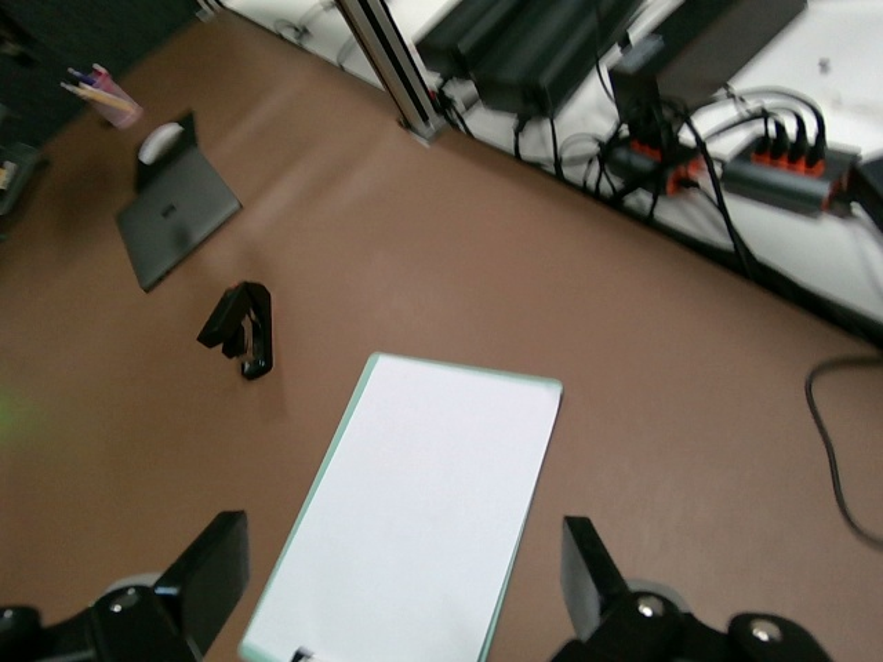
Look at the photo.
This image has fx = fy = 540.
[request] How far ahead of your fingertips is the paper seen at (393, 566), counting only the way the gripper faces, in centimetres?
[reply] 27.2
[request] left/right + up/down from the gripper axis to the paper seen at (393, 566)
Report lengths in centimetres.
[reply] 3.0 left and 17.1 down
